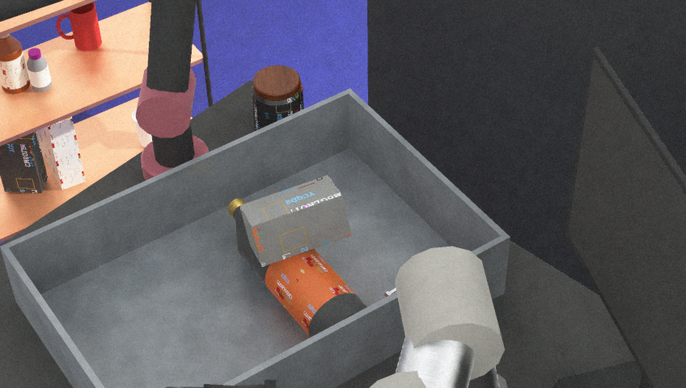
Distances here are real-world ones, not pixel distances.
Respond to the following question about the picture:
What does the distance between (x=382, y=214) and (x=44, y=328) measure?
55.0cm

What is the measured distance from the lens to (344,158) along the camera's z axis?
2.145m

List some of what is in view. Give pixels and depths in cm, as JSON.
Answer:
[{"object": "jar", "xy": [275, 94], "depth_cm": 210.0}]

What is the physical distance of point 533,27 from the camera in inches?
86.33

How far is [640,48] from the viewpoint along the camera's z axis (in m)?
2.049

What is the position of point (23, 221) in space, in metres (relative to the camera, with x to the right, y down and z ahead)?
(-0.799, 0.068, 3.289)

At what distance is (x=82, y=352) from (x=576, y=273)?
1010 millimetres

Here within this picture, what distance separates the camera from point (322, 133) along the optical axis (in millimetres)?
2103

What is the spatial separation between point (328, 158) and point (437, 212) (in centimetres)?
24.2

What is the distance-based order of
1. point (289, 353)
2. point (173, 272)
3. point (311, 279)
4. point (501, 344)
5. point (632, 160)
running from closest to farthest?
point (501, 344) < point (632, 160) < point (289, 353) < point (311, 279) < point (173, 272)

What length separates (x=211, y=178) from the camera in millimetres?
2014

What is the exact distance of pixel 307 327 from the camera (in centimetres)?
182.8

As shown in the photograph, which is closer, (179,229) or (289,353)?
(289,353)

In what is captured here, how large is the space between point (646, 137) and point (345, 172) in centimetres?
69.7

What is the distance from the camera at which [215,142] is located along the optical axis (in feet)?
7.164

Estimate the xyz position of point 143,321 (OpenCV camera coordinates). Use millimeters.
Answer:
(-289, 185, 1907)

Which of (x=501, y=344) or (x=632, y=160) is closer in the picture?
(x=501, y=344)

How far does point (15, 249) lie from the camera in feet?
6.119
